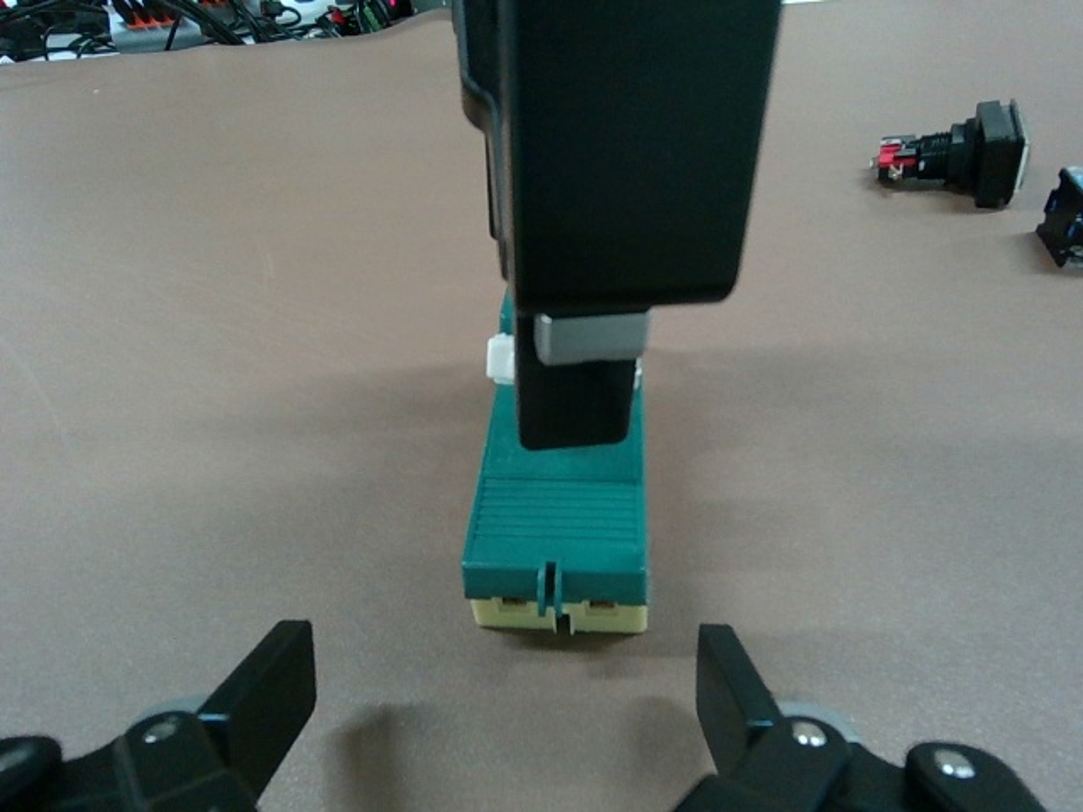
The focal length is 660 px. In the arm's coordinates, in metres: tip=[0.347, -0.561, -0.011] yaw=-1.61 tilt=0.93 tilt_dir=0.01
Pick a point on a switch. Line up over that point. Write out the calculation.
Switch: at (559, 508)
Where the gripper would land: (505, 661)
Gap right in the picture ≈ 0.016 m
Gap up in the picture ≈ 0.023 m
Picture right, in the arm's axes = (cos(yaw), sin(yaw)) = (cos(-1.61), sin(-1.61)) = (-0.039, -0.999)
Picture up, in the arm's axes = (-sin(yaw), cos(yaw)) = (0.999, -0.039)
Move = gap right × picture right + gap up × picture up = 0.016 × (-0.039, -0.999) + 0.023 × (0.999, -0.039) = (0.022, -0.017) m
Target = tip + move = (0.347, -0.561) + (0.022, -0.017) = (0.369, -0.578) m
Distance to move = √(0.022² + (-0.017)²) = 0.028 m
Lined up to begin with (within 0.02 m)? 0.028 ≥ 0.02, so no
